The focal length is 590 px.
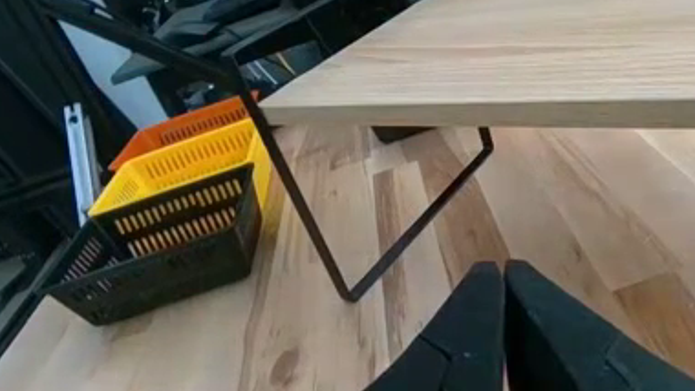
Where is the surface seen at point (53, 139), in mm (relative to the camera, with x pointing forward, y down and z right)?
(888, -77, -396)

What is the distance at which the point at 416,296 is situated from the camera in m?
0.391

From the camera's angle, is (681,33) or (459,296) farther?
(681,33)

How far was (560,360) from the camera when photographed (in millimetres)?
65

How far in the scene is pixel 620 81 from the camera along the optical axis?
0.687 ft

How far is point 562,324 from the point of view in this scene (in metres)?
0.074

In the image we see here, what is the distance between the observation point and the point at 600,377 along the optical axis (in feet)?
0.200

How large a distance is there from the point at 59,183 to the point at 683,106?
2.773 ft

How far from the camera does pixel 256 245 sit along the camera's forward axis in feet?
1.744

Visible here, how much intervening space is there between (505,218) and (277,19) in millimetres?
893

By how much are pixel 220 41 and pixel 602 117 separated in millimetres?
1048

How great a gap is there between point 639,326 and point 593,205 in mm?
122

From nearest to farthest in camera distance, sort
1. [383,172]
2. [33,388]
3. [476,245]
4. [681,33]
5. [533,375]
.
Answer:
1. [533,375]
2. [681,33]
3. [476,245]
4. [33,388]
5. [383,172]

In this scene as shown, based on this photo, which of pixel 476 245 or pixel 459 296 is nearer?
pixel 459 296

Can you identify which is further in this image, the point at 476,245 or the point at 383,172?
the point at 383,172

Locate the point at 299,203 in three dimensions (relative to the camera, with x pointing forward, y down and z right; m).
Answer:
(0.395, 0.005, -0.029)

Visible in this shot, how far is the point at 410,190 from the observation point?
1.698ft

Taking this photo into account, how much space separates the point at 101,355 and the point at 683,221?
1.391ft

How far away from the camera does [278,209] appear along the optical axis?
0.584 m

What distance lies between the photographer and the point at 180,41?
1163 mm

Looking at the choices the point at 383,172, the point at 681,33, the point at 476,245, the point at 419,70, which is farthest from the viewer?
the point at 383,172

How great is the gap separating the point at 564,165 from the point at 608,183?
0.049 m

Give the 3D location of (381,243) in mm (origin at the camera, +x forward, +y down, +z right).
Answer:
(462, 37, 28)
